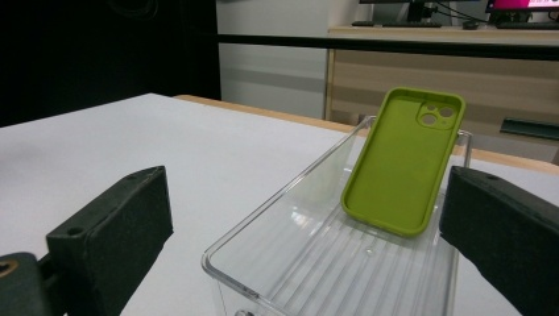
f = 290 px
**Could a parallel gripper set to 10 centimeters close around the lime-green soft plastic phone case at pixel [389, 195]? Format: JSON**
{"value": true}

